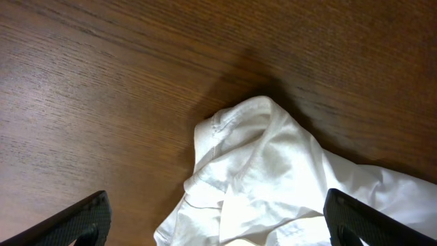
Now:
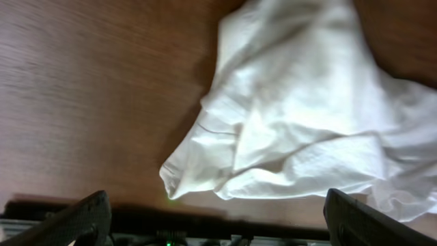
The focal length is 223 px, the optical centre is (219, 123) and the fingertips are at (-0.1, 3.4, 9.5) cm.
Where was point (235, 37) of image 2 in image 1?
[208, 140]
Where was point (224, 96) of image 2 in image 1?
[203, 181]
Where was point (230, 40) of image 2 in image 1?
[204, 142]
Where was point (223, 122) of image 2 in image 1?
[206, 200]
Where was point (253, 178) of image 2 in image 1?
out of view
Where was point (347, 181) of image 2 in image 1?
out of view
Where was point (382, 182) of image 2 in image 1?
out of view
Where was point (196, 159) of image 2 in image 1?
[184, 229]
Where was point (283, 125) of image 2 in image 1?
[264, 202]
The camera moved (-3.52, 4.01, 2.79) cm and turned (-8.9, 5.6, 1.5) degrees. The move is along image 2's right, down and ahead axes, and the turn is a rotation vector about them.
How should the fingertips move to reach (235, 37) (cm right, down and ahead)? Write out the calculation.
In image 1: (208, 140)
Lens distortion: small
With the camera's turn undone = (208, 140) rotated by (8.9, -5.6, -1.5) degrees = (186, 106)
Disparity in y = 106 - 37 = 69 px
Pixels from centre = 106 - 123 = -17 px
Depth = (focal length × move down - pixels from centre × move ahead) / disparity = (223 × 4.01 - (-17) × 2.79) / 69 = (894.23 - (-47.43)) / 69 = 941.66 / 69 = 13.6 cm
Right of the camera = (x - centre x) × depth / focal length = (235 - 219) × 13.6 / 223 = 1.0 cm
Down from the camera = (y - centre y) × depth / focal length = (37 - 123) × 13.6 / 223 = -5.2 cm
Offset = (right, down, depth) - fingertips = (1.0, -5.2, 13.6) - (-0.1, 3.4, 9.5) = (1.1, -8.6, 4.1) cm
Between the fingers? no
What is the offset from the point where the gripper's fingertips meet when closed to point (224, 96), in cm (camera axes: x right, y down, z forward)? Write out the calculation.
In image 1: (203, 181)
Lens distortion: small
With the camera's turn undone = (203, 181) rotated by (8.9, -5.6, -1.5) degrees = (183, 146)
Disparity in y = 146 - 96 = 50 px
Pixels from centre = 146 - 123 = 23 px
Depth = (focal length × move down - pixels from centre × move ahead) / disparity = (223 × 4.01 - 23 × 2.79) / 50 = (894.23 - 64.17) / 50 = 830.06 / 50 = 16.6 cm
Right of the camera = (x - centre x) × depth / focal length = (224 - 219) × 16.6 / 223 = 0.4 cm
Down from the camera = (y - centre y) × depth / focal length = (96 - 123) × 16.6 / 223 = -2.0 cm
Offset = (right, down, depth) - fingertips = (0.4, -2.0, 16.6) - (-0.1, 3.4, 9.5) = (0.5, -5.4, 7.1) cm
Between the fingers? no
